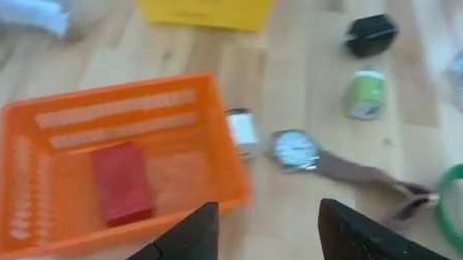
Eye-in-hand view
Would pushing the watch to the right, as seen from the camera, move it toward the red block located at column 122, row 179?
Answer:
no
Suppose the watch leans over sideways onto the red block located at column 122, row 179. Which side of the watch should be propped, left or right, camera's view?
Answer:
left
